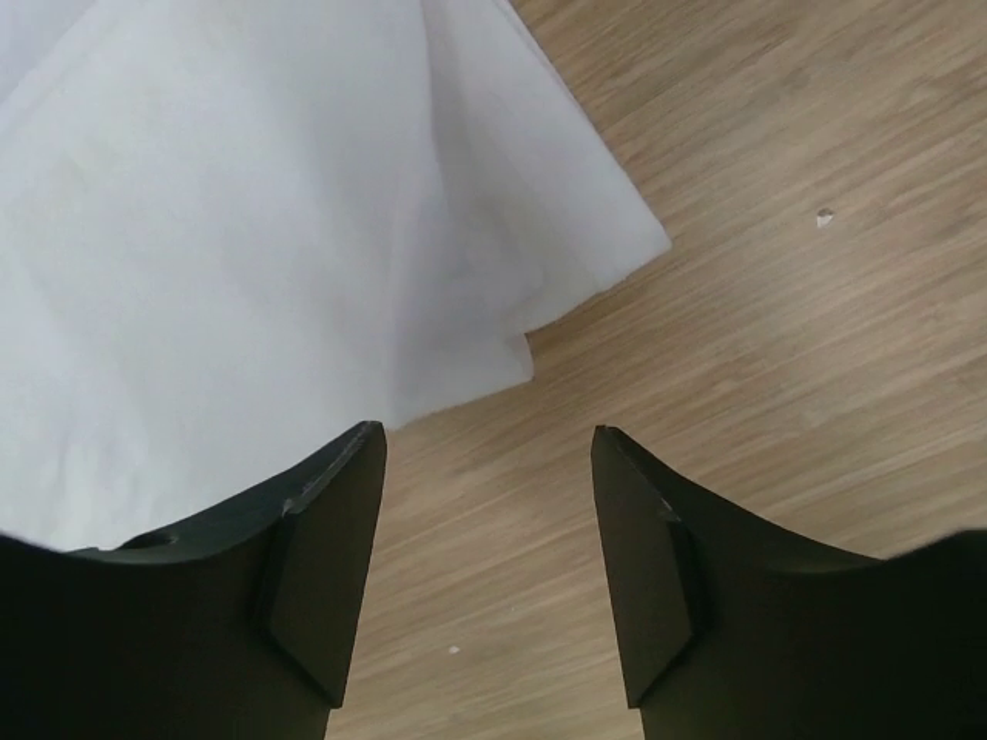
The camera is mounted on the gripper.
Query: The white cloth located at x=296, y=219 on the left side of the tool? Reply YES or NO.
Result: YES
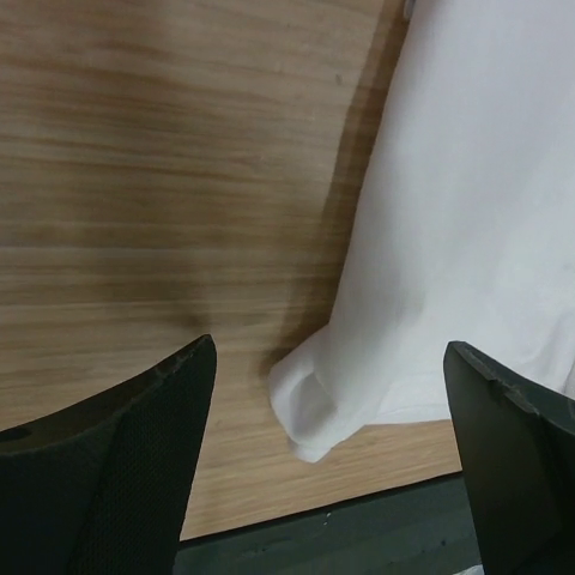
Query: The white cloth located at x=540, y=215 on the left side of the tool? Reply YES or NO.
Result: NO
